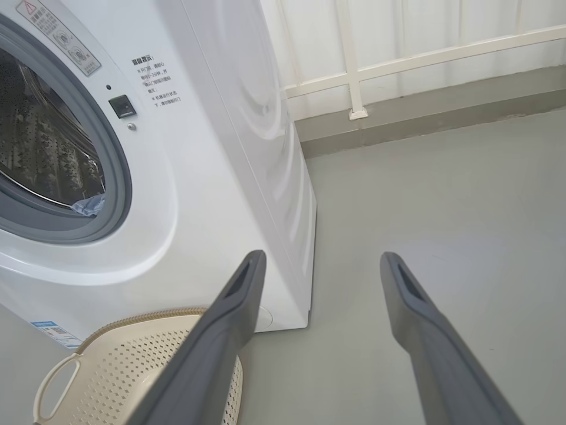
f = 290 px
The point at (200, 229) and the white railing at (438, 52) sit about 989 millimetres from each other.
The point at (370, 300) is at a depth of 550 millimetres.
Along the camera's viewing axis, the point at (427, 321) is 72 millimetres out.
The white railing at (438, 52) lies at roughly 917 millimetres from the camera.
Comparing the point at (556, 176) and the point at (109, 242), the smaller distance from the camera belongs to the point at (109, 242).
Along the camera's viewing axis, the point at (200, 229) is 398 millimetres out.
The 3D distance between the point at (55, 127) and the point at (109, 242) comes to 310 millimetres.
Between the point at (147, 119) and the point at (55, 127), the object deeper in the scene is the point at (55, 127).
